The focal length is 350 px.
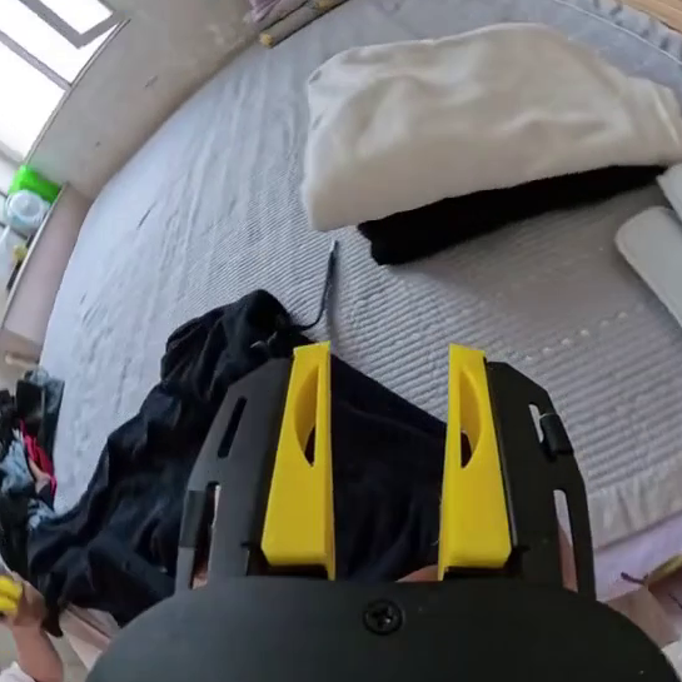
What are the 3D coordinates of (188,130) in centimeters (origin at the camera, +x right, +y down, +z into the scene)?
(-68.0, -88.8, 128.6)

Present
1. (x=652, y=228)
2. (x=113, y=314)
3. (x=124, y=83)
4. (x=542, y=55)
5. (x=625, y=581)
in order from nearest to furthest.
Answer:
(x=625, y=581)
(x=652, y=228)
(x=542, y=55)
(x=113, y=314)
(x=124, y=83)

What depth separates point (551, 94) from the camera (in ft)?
0.833

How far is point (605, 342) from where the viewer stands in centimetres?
24.1

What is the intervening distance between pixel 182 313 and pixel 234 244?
17.0cm

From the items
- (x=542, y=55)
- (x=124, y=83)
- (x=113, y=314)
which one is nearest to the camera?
(x=542, y=55)

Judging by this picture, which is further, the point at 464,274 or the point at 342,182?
the point at 464,274

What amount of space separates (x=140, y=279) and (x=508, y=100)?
948mm

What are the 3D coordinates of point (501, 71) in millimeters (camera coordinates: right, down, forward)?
(158, -286, 277)

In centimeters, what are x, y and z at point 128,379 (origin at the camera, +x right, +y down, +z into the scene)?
(-47.9, 8.4, 71.2)

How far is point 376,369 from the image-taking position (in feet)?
1.193

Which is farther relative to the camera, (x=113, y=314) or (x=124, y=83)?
(x=124, y=83)

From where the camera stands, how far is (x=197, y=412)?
472mm

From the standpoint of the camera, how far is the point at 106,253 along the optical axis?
1.278 m

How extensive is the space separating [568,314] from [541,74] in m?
0.262

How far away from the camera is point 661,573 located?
0.163 meters

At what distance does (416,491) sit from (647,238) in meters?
0.312

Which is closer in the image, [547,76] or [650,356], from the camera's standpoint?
[650,356]

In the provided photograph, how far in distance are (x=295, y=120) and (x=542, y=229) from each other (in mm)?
651

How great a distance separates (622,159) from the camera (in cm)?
23.1

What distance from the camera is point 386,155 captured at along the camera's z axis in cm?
26.2

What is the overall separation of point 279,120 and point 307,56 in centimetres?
37.2

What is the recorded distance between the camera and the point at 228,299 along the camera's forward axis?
570 mm
